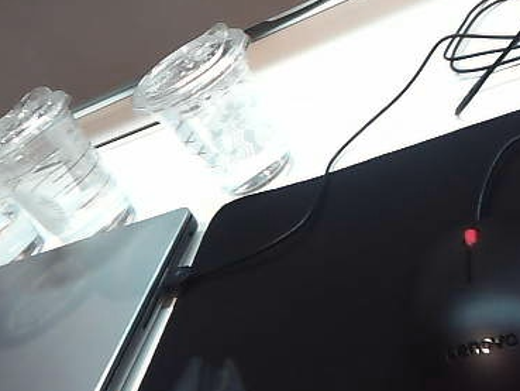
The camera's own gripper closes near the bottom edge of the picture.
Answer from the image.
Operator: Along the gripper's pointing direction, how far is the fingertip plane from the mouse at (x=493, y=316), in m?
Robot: Approx. 0.111 m.
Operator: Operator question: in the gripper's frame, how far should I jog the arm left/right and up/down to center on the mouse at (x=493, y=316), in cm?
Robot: Right 8.9 cm, then down 10.2 cm.
